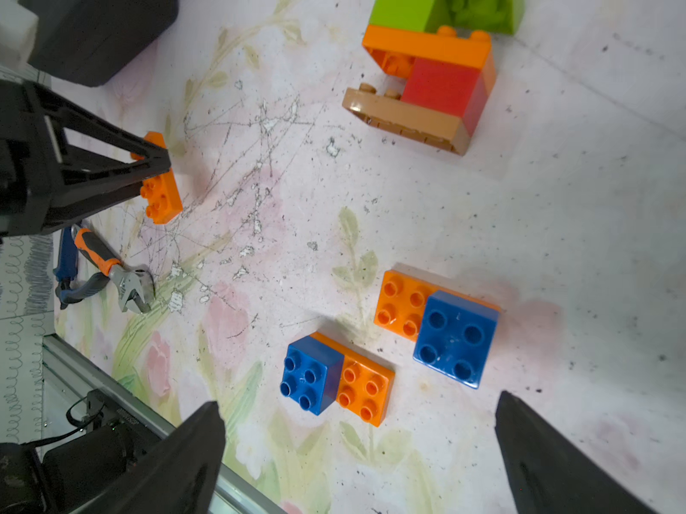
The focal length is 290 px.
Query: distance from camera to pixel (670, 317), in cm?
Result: 11.2 cm
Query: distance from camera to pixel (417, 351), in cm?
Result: 13.8 cm
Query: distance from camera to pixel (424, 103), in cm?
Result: 13.0 cm
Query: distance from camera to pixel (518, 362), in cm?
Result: 14.4 cm
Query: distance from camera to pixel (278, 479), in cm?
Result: 24.1 cm
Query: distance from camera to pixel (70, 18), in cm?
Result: 26.6 cm
